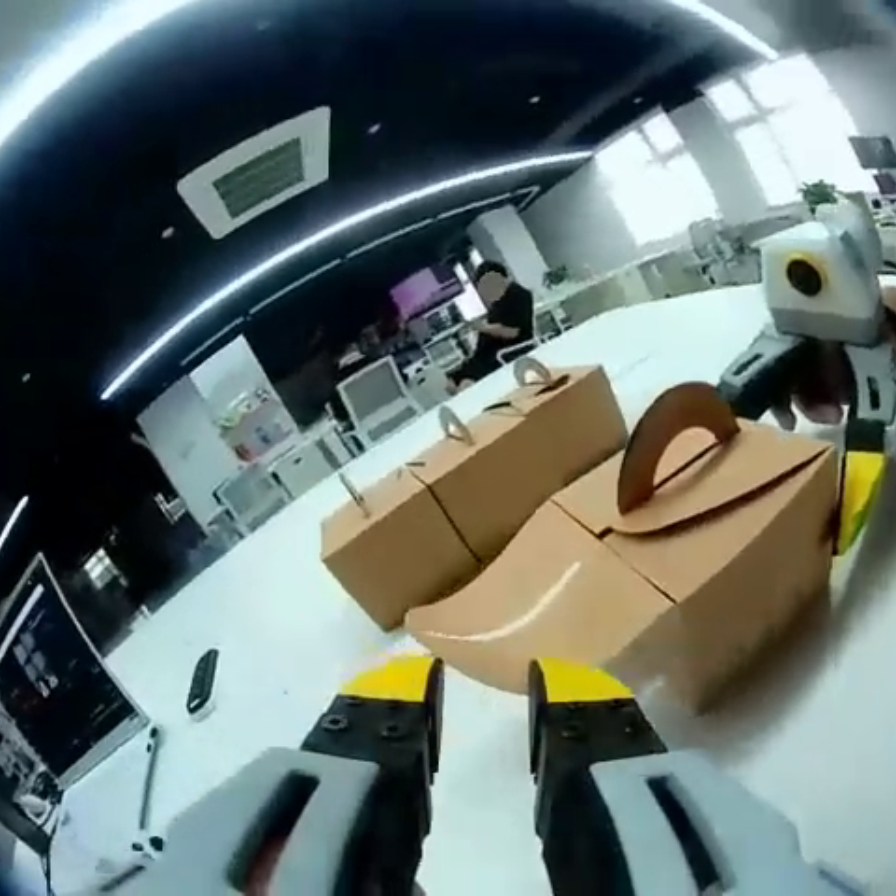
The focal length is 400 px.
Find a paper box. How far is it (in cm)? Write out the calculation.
Location: (394, 549)
Edges: (337, 576), (439, 507)
Span in pixels = sqrt((439 - 337)**2 + (576 - 507)**2) = 123 px
Real span ~ 9.3 cm
Depth = focal length * real span / span in pixels = 400 * 9.3 / 123 = 30.2 cm
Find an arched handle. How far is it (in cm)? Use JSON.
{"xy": [693, 406], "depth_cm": 13.3}
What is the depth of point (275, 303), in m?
4.102
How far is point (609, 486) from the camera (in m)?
0.170
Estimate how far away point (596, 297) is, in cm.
382.6
